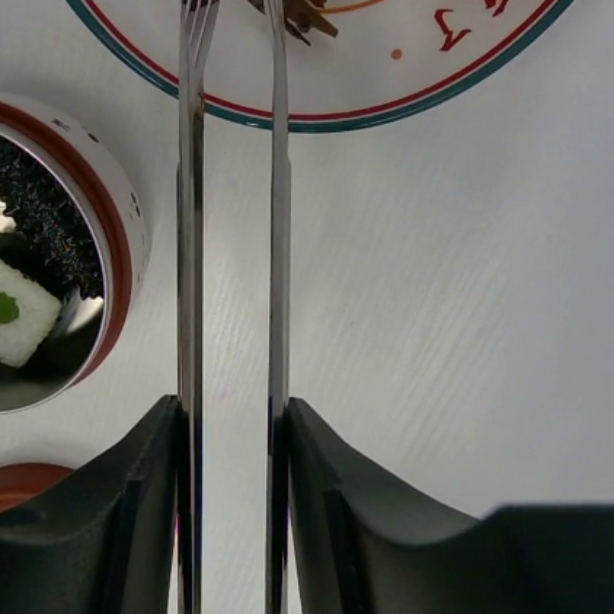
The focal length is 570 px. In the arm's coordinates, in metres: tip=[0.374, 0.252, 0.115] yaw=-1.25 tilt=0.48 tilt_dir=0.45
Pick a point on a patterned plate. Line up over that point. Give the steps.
Patterned plate: pixel (418, 40)
Spot straight below the gripper: (251, 285)
Error right in the picture: about 0.058 m
Error up in the picture: about 0.092 m
Picture right, in the arm's axes = (cos(yaw), sin(yaw)) = (cos(-1.25), sin(-1.25)) = (0.315, -0.949)
Picture up, in the arm's axes = (-sin(yaw), cos(yaw)) = (0.949, 0.315)
Move = error right * picture right + error up * picture up = 0.058 * (0.315, -0.949) + 0.092 * (0.949, 0.315) = (0.106, -0.026) m
Goal = tip + move = (0.374, 0.252) + (0.106, -0.026) = (0.480, 0.226) m
Length of the move = sqrt(0.106^2 + (-0.026)^2) = 0.109 m
Lined up already (within 0.02 m)? 0.109 >= 0.02, so no
